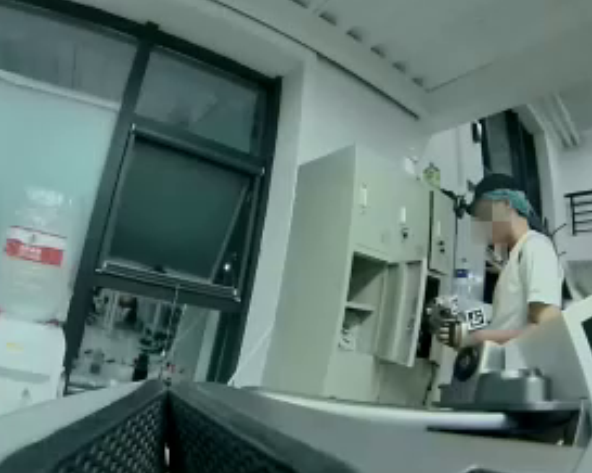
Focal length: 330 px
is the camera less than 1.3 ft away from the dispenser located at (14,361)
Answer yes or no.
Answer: No.
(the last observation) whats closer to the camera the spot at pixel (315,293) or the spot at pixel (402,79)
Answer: The spot at pixel (315,293).
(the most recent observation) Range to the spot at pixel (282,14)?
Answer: About 6.3 ft.
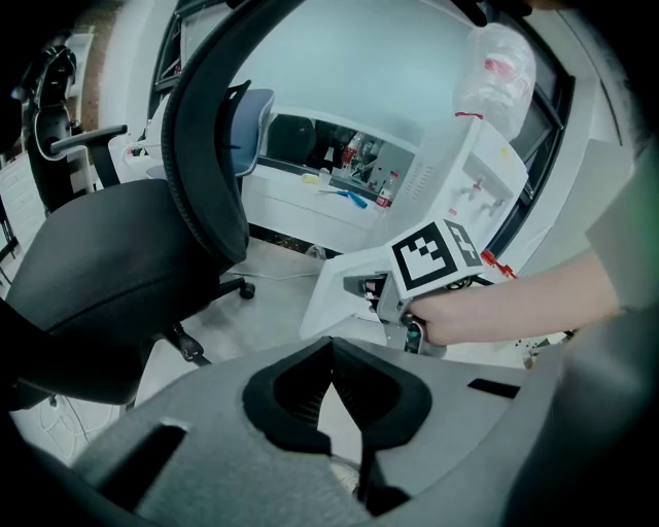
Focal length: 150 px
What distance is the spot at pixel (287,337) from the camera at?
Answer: About 1.8 ft.
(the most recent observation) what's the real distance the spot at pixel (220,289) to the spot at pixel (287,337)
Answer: About 1.0 ft.
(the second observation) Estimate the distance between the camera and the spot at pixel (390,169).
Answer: About 3.6 ft.
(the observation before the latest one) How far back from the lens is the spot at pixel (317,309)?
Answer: About 5.0 ft.
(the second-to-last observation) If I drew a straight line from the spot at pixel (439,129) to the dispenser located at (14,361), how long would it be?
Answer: About 10.8 ft.
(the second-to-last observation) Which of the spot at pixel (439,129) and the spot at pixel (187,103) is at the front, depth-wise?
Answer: The spot at pixel (187,103).
